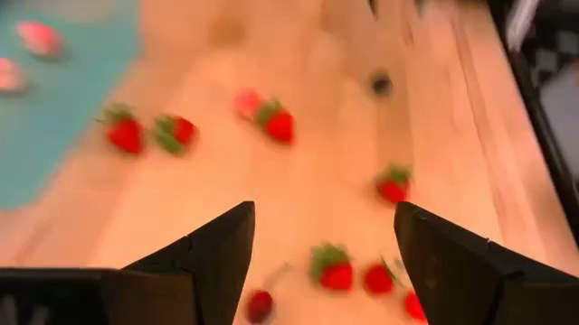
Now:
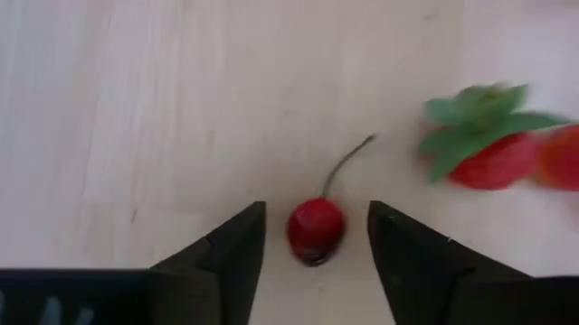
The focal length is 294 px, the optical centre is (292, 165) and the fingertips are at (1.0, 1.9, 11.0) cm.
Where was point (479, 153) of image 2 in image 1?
[329, 270]
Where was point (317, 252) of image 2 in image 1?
[256, 317]
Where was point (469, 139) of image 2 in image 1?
[324, 263]
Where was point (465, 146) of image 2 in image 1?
[322, 266]
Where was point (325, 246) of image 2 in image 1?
[260, 315]
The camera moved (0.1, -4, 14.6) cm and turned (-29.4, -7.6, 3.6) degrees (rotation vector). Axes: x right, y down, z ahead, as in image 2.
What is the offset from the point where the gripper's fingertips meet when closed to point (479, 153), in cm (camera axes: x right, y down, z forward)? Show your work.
In image 1: (329, 270)
Lens distortion: small
With the camera's turn undone = (329, 270) rotated by (29.4, 7.6, -3.6) degrees = (370, 111)
Disparity in x = 370 - 479 = -109 px
Pixels from centre = 370 - 292 = 78 px
Depth = (focal length * move right - pixels from centre * move ahead) / disparity = (294 * 0.1 - 78 * 14.6) / (-109) = (29.4 - 1138.8) / (-109) = -1109.4 / (-109) = 10.2 cm
Right of the camera = (x - centre x) * depth / focal length = (479 - 292) * 10.2 / 294 = 6.5 cm
Down from the camera = (y - centre y) * depth / focal length = (153 - 165) * 10.2 / 294 = -0.4 cm
Offset = (right, down, depth) - fingertips = (6.5, -0.4, 10.2) - (1.0, 1.9, 11.0) = (5.5, -2.3, -0.8) cm
If I closed now, would that point be between the fingertips? no
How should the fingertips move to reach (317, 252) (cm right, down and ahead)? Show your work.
In image 1: (256, 317)
Lens distortion: small
With the camera's turn undone = (256, 317) rotated by (29.4, 7.6, -3.6) degrees = (302, 155)
Disparity in y = 155 - 252 = -97 px
Pixels from centre = 155 - 165 = -10 px
Depth = (focal length * move down - pixels from centre * move ahead) / disparity = (294 * (-4) - (-10) * 14.6) / (-97) = (-1176 - (-146)) / (-97) = -1030 / (-97) = 10.6 cm
Right of the camera = (x - centre x) * depth / focal length = (317 - 292) * 10.6 / 294 = 0.9 cm
Down from the camera = (y - centre y) * depth / focal length = (252 - 165) * 10.6 / 294 = 3.1 cm
Offset = (right, down, depth) - fingertips = (0.9, 3.1, 10.6) - (1.0, 1.9, 11.0) = (-0.1, 1.2, -0.4) cm
If I closed now, would that point be between the fingertips? maybe
